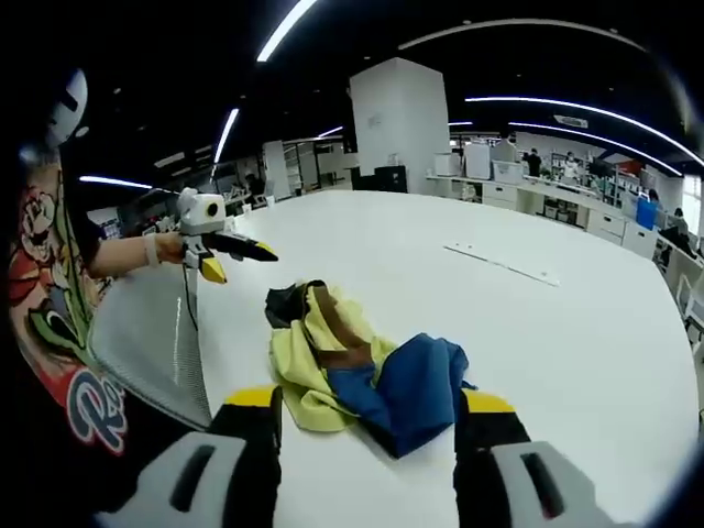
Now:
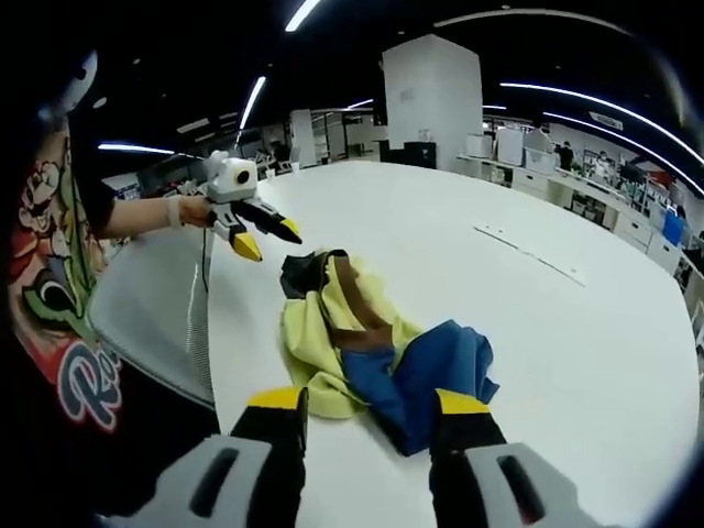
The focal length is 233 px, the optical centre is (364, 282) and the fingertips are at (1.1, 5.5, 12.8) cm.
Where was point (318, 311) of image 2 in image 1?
[303, 337]
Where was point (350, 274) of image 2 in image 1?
[329, 302]
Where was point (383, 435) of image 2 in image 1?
[375, 442]
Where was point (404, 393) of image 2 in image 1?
[388, 401]
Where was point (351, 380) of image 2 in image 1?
[339, 394]
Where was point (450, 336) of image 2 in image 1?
[423, 347]
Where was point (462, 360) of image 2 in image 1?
[436, 368]
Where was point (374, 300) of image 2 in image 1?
[352, 323]
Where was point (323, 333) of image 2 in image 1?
[309, 356]
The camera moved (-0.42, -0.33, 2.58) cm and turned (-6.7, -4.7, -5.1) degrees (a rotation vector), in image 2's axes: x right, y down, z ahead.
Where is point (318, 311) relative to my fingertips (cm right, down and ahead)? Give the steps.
In image 1: (303, 337)
Lens distortion: small
Corrected for the turn = (303, 337) rotated by (6.7, 4.7, 5.1) degrees = (321, 304)
Parallax in y = 304 - 311 = -7 px, too small to triangulate
Depth by eye ≈ 24.3 cm
Right of the camera ≈ -4.9 cm
Down from the camera ≈ 3.2 cm
Offset = (right, down, depth) - fingertips = (-4.9, 3.2, 24.3) - (1.1, 5.5, 12.8) = (-6.0, -2.3, 11.5) cm
Is that point where the fingertips would close? no
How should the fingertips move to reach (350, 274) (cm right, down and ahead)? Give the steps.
In image 1: (329, 302)
Lens distortion: small
Corrected for the turn = (329, 302) rotated by (6.7, 4.7, 5.1) degrees = (348, 272)
Parallax in x = 348 - 350 = -2 px, too small to triangulate
Depth by eye ≈ 25.7 cm
Right of the camera = (x - centre x) * depth / focal length = (350 - 364) * 25.7 / 233 = -1.5 cm
Down from the camera = (y - centre y) * depth / focal length = (274 - 282) * 25.7 / 233 = -0.9 cm
Offset = (right, down, depth) - fingertips = (-1.5, -0.9, 25.7) - (1.1, 5.5, 12.8) = (-2.6, -6.4, 12.9) cm
Is that point where the fingertips would close? no
